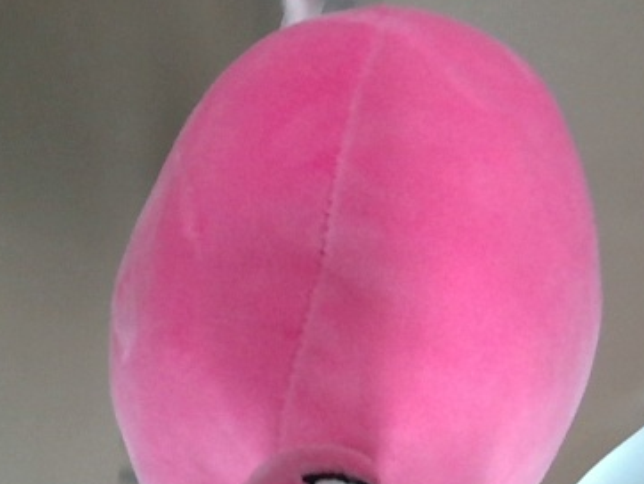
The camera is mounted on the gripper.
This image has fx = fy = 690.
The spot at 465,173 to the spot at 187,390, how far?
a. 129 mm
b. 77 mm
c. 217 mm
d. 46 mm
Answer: b.
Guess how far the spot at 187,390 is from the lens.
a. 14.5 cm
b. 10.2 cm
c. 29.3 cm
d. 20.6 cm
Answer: a.
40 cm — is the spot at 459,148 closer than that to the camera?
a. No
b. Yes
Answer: b.
